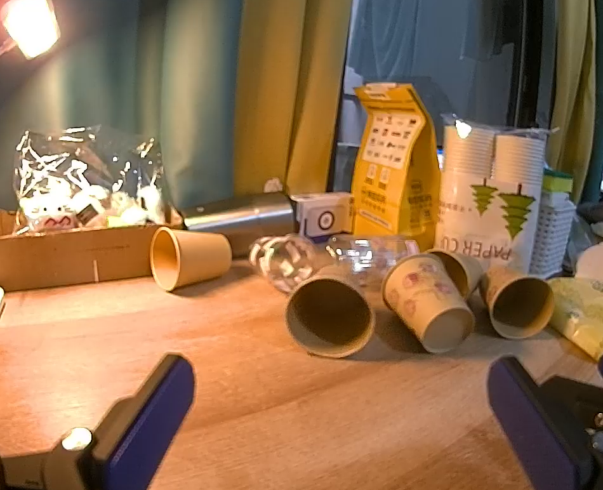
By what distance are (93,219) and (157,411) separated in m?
0.388

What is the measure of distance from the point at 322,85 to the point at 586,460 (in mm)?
580

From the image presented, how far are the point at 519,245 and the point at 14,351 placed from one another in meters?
0.591

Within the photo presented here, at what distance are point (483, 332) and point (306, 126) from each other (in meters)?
0.390

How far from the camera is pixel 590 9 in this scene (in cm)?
85.8

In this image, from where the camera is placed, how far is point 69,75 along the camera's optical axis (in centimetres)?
41.1

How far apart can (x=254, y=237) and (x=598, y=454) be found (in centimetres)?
49.4

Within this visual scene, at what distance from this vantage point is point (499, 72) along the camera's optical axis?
1.222 m

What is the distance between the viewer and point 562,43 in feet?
2.994

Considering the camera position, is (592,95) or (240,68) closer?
(240,68)

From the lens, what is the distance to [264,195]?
0.558m

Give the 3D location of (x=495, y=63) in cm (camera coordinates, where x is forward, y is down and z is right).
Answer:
(124.1, -70.4, 72.3)

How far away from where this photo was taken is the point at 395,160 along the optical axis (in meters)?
0.547

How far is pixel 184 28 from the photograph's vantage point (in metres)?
0.435

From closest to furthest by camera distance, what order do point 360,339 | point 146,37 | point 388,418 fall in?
point 388,418 → point 360,339 → point 146,37

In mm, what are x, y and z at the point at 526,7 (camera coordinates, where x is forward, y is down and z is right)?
(1005, -846, 759)

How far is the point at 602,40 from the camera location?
2.891 ft

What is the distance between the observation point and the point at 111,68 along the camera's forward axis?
0.461m

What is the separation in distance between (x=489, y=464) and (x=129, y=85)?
0.610 metres

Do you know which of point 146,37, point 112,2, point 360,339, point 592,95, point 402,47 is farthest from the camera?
point 402,47

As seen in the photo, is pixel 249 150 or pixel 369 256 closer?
pixel 369 256

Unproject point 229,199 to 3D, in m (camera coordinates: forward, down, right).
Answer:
(0.542, -0.064, -0.102)
